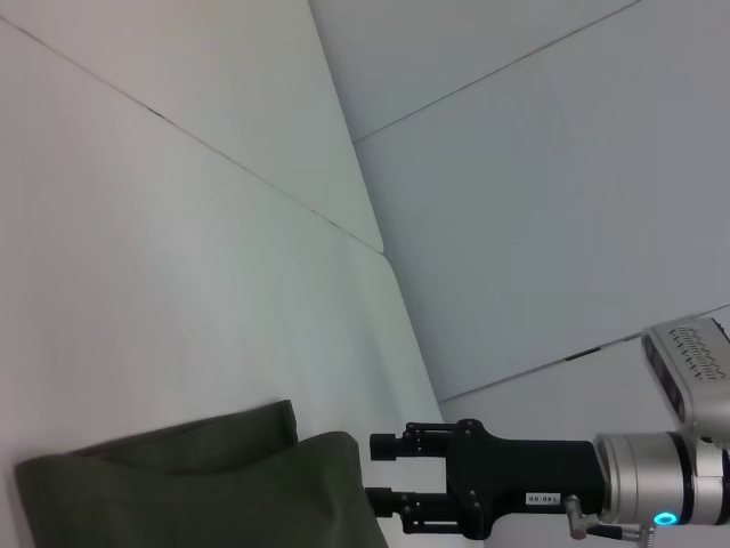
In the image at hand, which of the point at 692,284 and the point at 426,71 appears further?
the point at 426,71

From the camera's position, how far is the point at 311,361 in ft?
1.847

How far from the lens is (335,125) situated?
0.923 meters

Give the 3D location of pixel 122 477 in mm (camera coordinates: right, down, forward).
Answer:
(-107, 91, 319)

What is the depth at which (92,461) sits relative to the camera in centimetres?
30.6

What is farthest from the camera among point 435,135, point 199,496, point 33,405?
point 435,135

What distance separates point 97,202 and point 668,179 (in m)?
0.657

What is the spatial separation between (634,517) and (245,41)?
1.848ft

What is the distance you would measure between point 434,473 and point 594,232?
342 millimetres

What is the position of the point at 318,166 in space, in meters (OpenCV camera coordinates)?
(-0.044, -0.127, 0.785)

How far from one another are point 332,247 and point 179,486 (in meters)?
0.398

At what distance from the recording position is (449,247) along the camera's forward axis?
0.900 m

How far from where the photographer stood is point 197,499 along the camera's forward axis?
0.358 meters

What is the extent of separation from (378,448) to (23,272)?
0.307m

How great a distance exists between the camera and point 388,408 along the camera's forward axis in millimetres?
687

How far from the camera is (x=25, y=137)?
0.352 meters

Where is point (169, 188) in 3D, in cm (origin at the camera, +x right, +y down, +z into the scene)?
(-12.4, -5.9, 46.1)

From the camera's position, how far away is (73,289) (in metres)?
0.340

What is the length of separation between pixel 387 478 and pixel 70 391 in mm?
361

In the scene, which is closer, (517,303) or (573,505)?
(573,505)

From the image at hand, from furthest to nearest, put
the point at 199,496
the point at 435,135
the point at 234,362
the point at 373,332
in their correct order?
the point at 435,135
the point at 373,332
the point at 234,362
the point at 199,496

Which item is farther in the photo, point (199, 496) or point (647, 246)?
point (647, 246)

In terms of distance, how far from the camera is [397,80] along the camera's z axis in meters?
0.963
